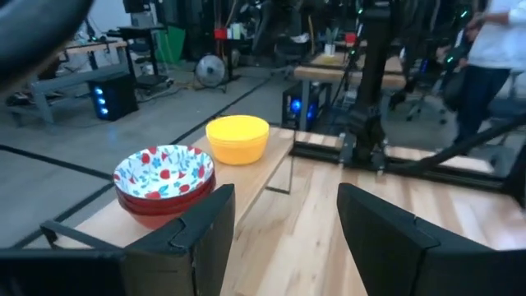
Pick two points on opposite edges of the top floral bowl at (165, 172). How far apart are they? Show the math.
True size ≈ 11.8 cm
Edges: (114, 183), (213, 162)
Size in the image = √((213 − 114)² + (183 − 162)²) = 101 px
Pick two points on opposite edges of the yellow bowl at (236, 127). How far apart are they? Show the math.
True size ≈ 11.8 cm
Edges: (205, 128), (269, 128)
Size in the image = 269 − 205 = 64 px
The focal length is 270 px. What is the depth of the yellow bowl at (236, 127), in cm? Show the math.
Distance from the camera = focal length × true size ÷ size in the image = 270 × 11.8 ÷ 64 = 49.8 cm
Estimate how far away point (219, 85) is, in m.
4.600
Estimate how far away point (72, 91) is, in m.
3.345
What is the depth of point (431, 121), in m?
3.310
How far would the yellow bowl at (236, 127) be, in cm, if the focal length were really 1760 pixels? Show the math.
Distance from the camera = focal length × true size ÷ size in the image = 1760 × 11.8 ÷ 64 = 324.5 cm
